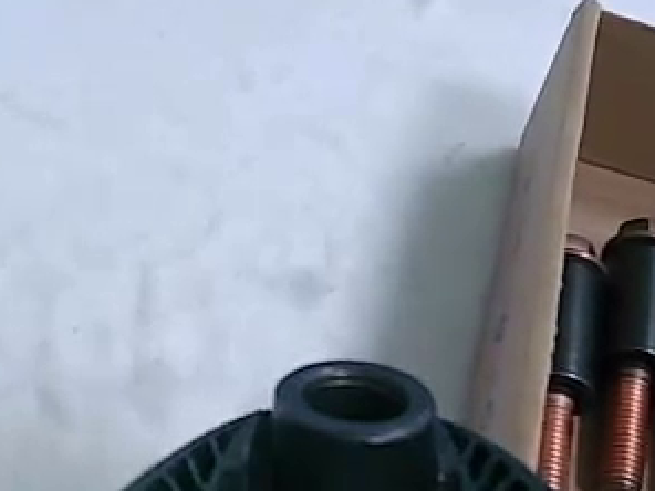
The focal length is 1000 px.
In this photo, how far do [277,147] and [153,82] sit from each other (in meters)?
0.040

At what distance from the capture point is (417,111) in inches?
11.49

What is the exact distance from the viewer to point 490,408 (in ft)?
0.632

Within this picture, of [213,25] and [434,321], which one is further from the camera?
[213,25]

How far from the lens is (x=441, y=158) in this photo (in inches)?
11.02

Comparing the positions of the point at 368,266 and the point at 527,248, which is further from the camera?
the point at 368,266

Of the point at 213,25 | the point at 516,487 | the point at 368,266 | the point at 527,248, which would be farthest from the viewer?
the point at 213,25

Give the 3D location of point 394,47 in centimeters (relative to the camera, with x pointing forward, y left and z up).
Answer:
(31.0, -2.1, 6.1)

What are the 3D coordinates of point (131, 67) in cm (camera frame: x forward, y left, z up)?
(28.5, 5.4, 4.9)

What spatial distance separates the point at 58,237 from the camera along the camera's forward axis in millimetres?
241

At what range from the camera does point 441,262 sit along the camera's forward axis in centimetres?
25.4

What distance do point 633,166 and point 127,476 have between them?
0.166m

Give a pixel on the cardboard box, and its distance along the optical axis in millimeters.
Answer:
[541,217], 206 millimeters

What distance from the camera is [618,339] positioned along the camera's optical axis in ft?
0.742

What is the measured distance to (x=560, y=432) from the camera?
215mm

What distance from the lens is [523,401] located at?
6.73 inches

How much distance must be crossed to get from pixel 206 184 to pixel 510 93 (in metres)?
0.102

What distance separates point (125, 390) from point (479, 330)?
84 millimetres
